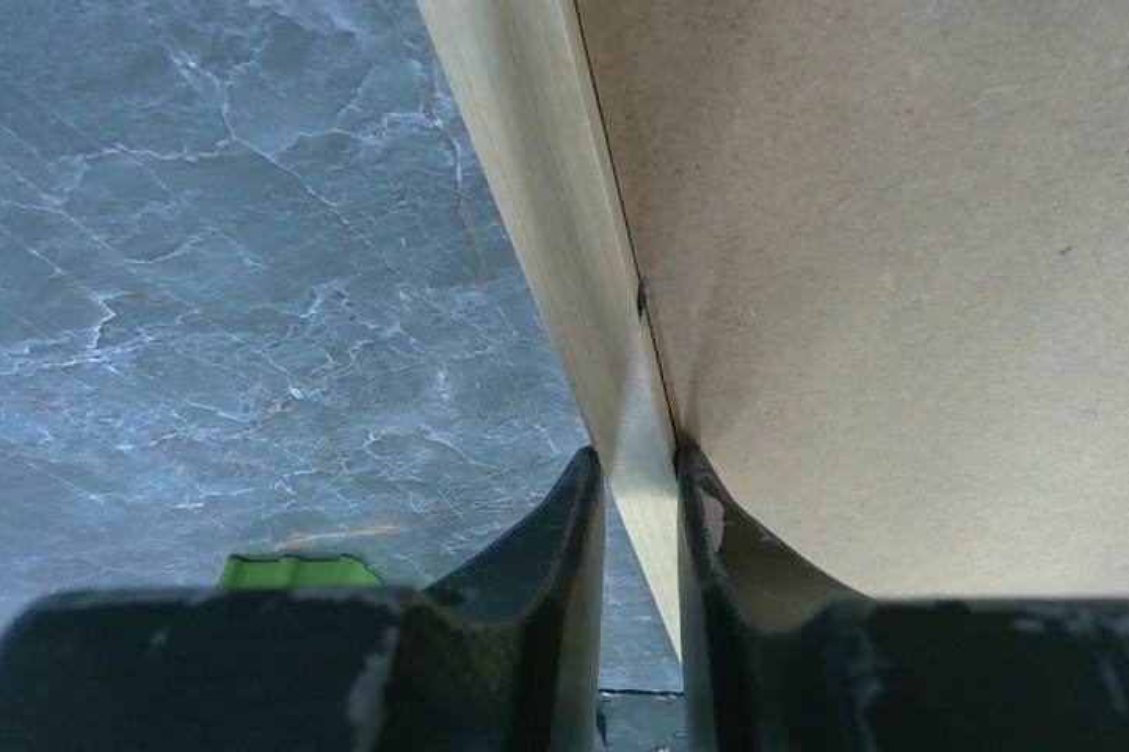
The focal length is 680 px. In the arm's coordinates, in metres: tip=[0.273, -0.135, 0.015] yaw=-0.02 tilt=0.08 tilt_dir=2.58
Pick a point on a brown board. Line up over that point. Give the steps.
Brown board: at (963, 191)
Going straight down, the gripper lands at: (643, 430)
Error right in the image ≈ 0.050 m
Error up in the image ≈ 0.067 m
Image right, in the arm's axes = (cos(yaw), sin(yaw)) = (cos(-0.02), sin(-0.02)) = (1.000, -0.020)
Image up, in the arm's axes = (-sin(yaw), cos(yaw)) = (0.020, 1.000)
Move = error right * image right + error up * image up = 0.050 * (1.000, -0.020) + 0.067 * (0.020, 1.000) = (0.051, 0.066) m
New position = tip + move = (0.273, -0.135) + (0.051, 0.066) = (0.324, -0.069) m
Length of the move = sqrt(0.051^2 + 0.066^2) = 0.083 m
Already lined up (within 0.02 m)? 0.083 >= 0.02, so no
